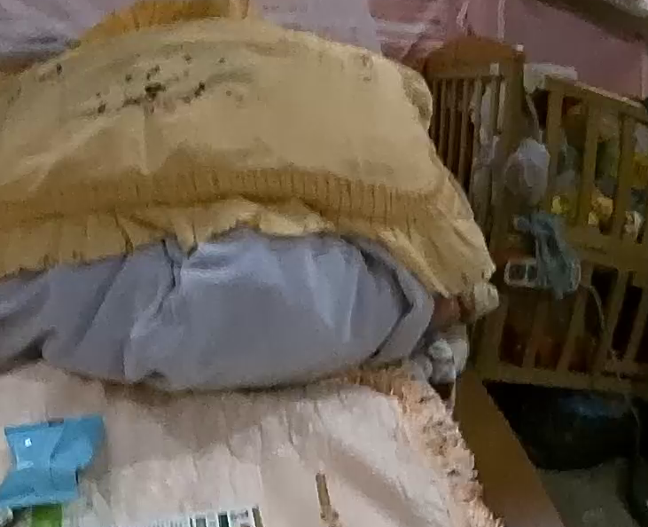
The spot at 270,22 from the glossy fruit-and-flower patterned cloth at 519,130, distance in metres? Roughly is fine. Can't see any glossy fruit-and-flower patterned cloth.
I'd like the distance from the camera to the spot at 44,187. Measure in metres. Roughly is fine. 0.48
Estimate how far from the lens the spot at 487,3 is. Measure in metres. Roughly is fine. 1.15
